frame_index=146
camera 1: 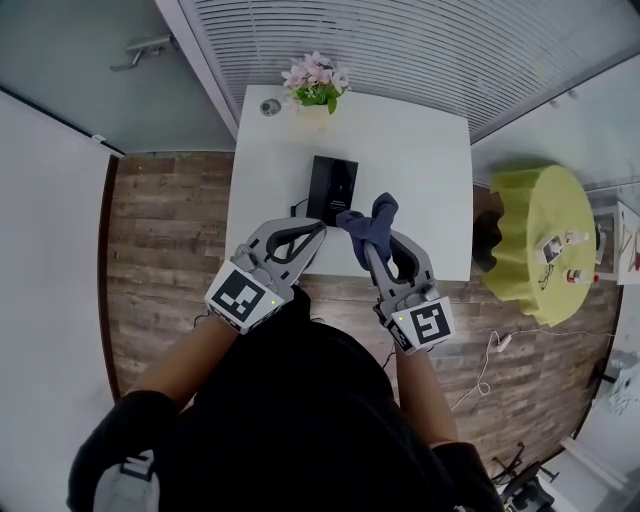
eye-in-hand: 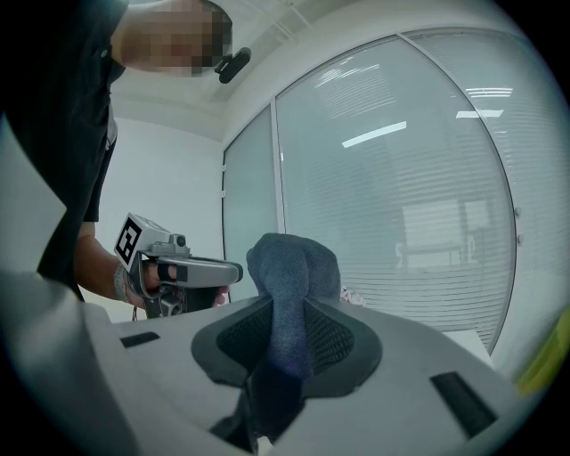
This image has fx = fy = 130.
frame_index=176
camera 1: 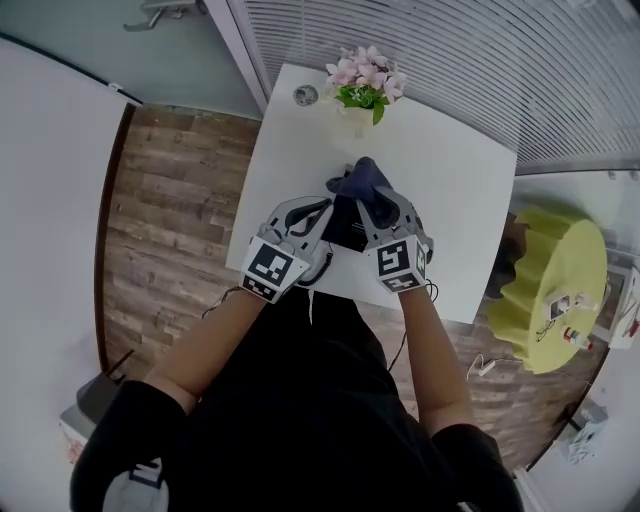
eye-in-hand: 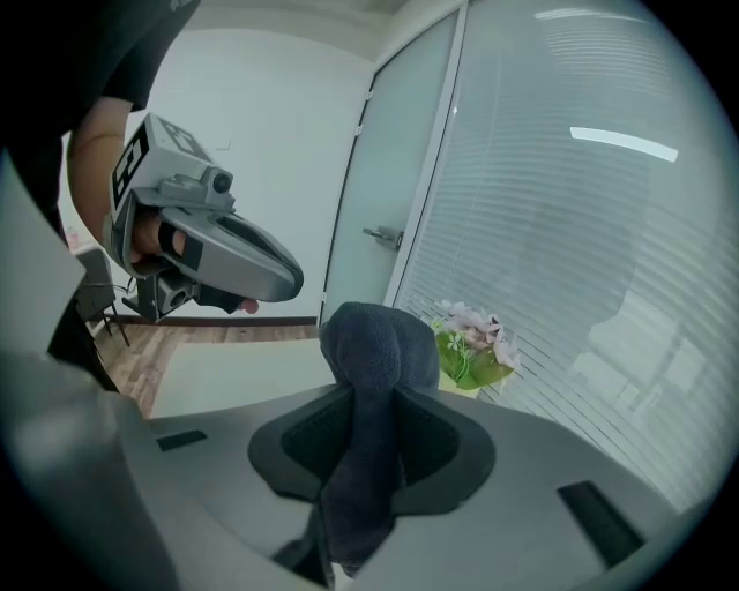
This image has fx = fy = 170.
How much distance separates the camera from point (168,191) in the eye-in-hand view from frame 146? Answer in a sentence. The distance between the lens and point (168,191) in the eye-in-hand view from frame 146 is 106 cm.
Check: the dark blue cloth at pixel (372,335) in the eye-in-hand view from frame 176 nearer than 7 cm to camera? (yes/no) No.
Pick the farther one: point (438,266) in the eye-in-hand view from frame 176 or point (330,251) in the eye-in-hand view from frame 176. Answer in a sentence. Depth comparison of point (438,266) in the eye-in-hand view from frame 176 and point (330,251) in the eye-in-hand view from frame 176: the farther is point (330,251) in the eye-in-hand view from frame 176.
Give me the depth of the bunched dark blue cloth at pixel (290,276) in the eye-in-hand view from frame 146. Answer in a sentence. The depth at the bunched dark blue cloth at pixel (290,276) in the eye-in-hand view from frame 146 is 10 cm.
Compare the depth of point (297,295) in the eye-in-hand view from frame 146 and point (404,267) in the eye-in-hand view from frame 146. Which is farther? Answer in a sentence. Of the two, point (297,295) in the eye-in-hand view from frame 146 and point (404,267) in the eye-in-hand view from frame 146, the farther is point (404,267) in the eye-in-hand view from frame 146.
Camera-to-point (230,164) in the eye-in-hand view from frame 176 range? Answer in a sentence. The image puts point (230,164) in the eye-in-hand view from frame 176 at a depth of 83 cm.
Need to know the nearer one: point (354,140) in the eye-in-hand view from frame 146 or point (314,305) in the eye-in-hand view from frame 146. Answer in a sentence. Comparing how far point (354,140) in the eye-in-hand view from frame 146 and point (314,305) in the eye-in-hand view from frame 146 are from the camera, the nearer is point (314,305) in the eye-in-hand view from frame 146.
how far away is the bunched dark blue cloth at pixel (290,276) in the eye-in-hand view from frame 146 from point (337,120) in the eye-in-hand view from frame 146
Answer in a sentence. The distance separating point (337,120) in the eye-in-hand view from frame 146 and the bunched dark blue cloth at pixel (290,276) in the eye-in-hand view from frame 146 is roughly 78 cm.
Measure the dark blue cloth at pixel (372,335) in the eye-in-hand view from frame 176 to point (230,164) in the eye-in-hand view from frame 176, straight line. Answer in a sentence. The dark blue cloth at pixel (372,335) in the eye-in-hand view from frame 176 and point (230,164) in the eye-in-hand view from frame 176 sit about 149 cm from each other.
